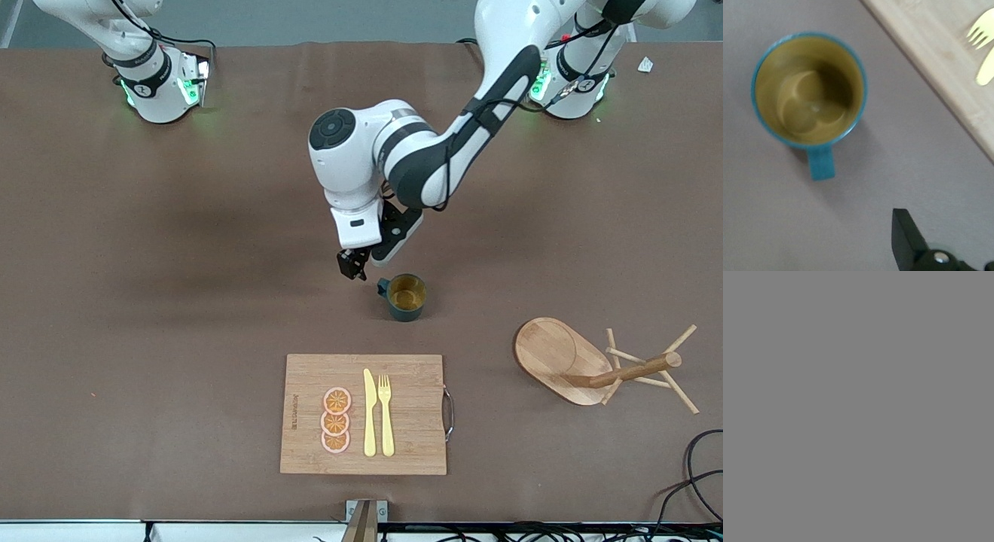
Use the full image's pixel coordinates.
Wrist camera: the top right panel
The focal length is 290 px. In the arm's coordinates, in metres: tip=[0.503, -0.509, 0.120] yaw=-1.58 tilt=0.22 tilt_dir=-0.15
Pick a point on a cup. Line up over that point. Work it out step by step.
Cup: pixel (809, 89)
Where the gripper would land: (811, 193)
Offset right in the image ≈ 0.000 m
Offset up in the image ≈ 0.105 m
Image right, in the arm's axes = (cos(yaw), sin(yaw)) = (cos(-1.58), sin(-1.58)) = (-0.009, -1.000)
Image up, in the arm's axes = (-sin(yaw), cos(yaw)) = (1.000, -0.009)
Move = offset right × image right + offset up × image up = 0.000 × (-0.009, -1.000) + 0.105 × (1.000, -0.009) = (0.105, -0.001) m
Target = tip + move = (0.503, -0.509) + (0.105, -0.001) = (0.608, -0.510) m
Length of the move = √(0.105² + (-0.001)²) = 0.105 m
Lined up before the move (within 0.02 m)? 0.105 ≥ 0.02, so no
